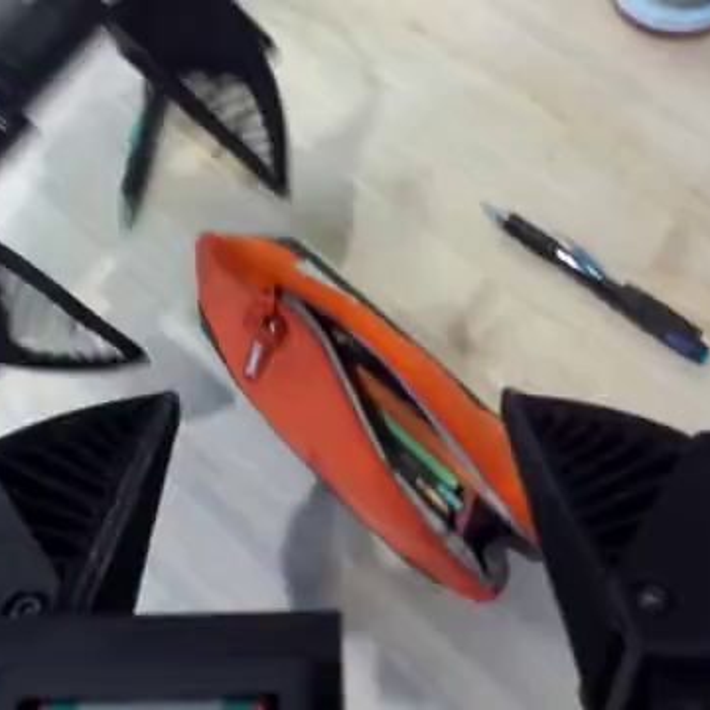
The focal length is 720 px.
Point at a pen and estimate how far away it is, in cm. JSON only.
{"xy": [643, 308], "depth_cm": 38.5}
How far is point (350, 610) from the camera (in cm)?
38.2
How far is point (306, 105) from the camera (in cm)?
45.3
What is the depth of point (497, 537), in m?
0.344
